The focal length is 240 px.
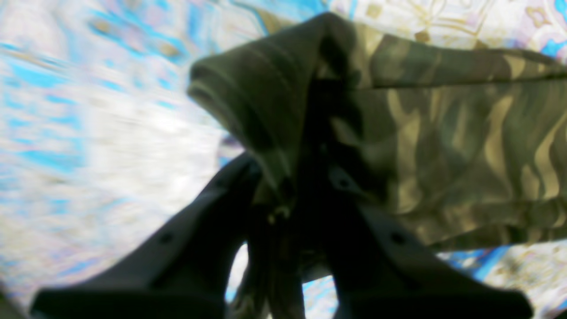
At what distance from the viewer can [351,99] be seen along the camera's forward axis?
13.7 cm

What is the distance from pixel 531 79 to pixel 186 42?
20.4cm

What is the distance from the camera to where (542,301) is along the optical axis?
0.732 ft

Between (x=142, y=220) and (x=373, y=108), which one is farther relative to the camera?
(x=142, y=220)

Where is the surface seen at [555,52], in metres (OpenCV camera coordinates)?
(0.153, -0.063, 0.134)

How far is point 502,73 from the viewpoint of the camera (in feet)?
0.426

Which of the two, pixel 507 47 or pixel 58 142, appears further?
pixel 58 142

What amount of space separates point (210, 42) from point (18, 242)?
0.318 metres

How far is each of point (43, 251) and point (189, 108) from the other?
260 mm

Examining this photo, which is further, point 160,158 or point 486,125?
point 160,158

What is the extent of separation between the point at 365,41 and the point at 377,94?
29mm

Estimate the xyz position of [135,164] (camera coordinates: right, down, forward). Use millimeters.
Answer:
(-125, 1, 196)

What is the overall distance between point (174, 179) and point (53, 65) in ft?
0.372

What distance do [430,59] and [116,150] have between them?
0.229 metres

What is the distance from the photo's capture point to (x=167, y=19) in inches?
5.85

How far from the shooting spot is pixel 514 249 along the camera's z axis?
20.2 centimetres

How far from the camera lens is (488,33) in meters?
0.134

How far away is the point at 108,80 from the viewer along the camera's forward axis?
167mm

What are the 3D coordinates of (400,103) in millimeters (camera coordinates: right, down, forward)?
(63, -33, 136)

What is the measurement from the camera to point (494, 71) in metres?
0.130

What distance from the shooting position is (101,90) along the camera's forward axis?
17.1 cm
